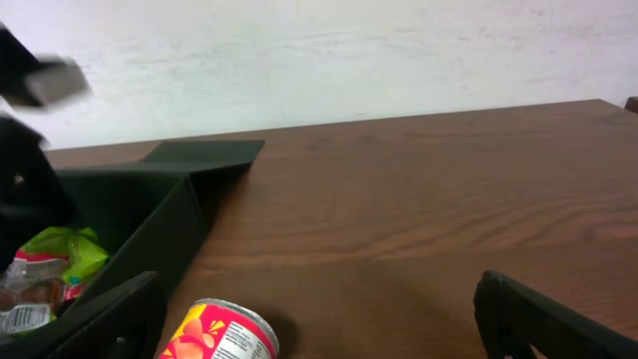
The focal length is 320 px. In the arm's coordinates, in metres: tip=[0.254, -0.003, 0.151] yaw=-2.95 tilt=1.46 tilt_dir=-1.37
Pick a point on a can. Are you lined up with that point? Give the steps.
Can: at (224, 332)
Where the gripper would land if lowered straight down: below the picture
Offset right in the picture ≈ -0.064 m
Offset up in the picture ≈ 0.052 m
Picture right, in the arm's axes = (cos(yaw), sin(yaw)) = (cos(-2.95), sin(-2.95)) = (-0.982, -0.190)
Picture up, in the arm's axes = (-sin(yaw), cos(yaw)) = (0.190, -0.982)
Move = offset right * picture right + offset up * picture up = -0.064 * (-0.982, -0.190) + 0.052 * (0.190, -0.982) = (0.073, -0.039) m
New position = tip + move = (0.254, -0.003) + (0.073, -0.039) = (0.327, -0.042) m
Length of the move = sqrt(0.073^2 + (-0.039)^2) = 0.083 m
Lined up (within 0.02 m)? 0.083 >= 0.02, so no
